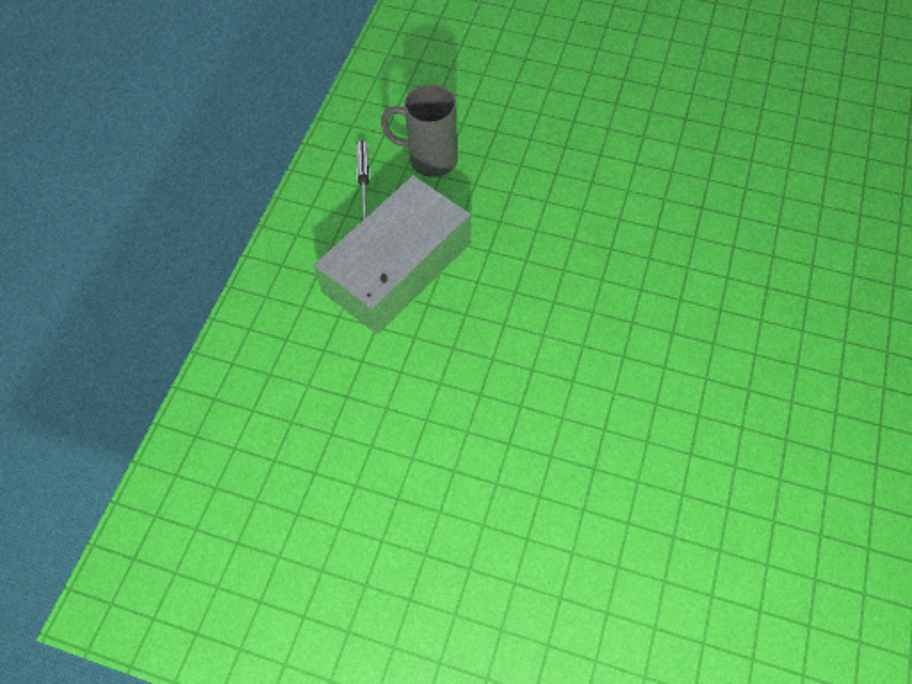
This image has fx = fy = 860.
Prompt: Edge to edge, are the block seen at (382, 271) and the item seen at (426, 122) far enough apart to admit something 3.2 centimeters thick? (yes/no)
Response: yes

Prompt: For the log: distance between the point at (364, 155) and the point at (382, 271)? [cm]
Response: 23.8

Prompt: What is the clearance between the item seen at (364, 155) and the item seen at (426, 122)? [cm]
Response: 3.7

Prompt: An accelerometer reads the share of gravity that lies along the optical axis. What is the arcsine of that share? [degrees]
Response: 61

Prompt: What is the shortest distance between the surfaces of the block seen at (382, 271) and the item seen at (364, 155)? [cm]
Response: 2.1

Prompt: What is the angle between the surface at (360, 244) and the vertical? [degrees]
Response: 90

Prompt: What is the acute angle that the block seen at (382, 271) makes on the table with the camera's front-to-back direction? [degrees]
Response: 43

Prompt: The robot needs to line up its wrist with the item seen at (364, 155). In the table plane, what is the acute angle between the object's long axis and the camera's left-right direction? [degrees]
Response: 85

